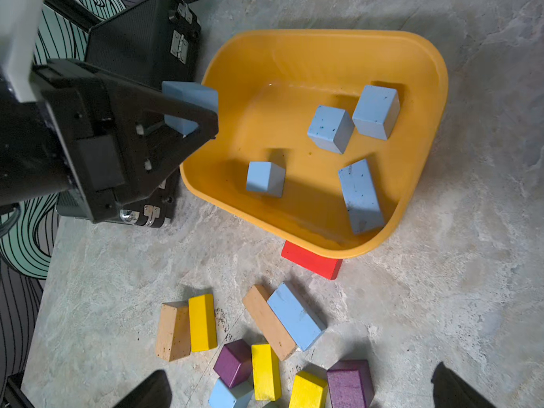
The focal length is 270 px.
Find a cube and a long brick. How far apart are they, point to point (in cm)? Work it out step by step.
Cube: at (331, 127), depth ≈ 24.6 cm
Long brick: at (361, 196), depth ≈ 24.1 cm
Difference in the image plane ≈ 6.5 cm
Depth difference = 24.6 − 24.1 = 0.5 cm
Straight-line distance = √(difference in the image plane² + depth difference²) = √(6.5² + 0.5²) = 6.5 cm
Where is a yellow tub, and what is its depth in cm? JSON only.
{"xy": [438, 79], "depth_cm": 18.5}
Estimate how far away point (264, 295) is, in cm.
28.6
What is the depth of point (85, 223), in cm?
50.0
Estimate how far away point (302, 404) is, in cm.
24.6
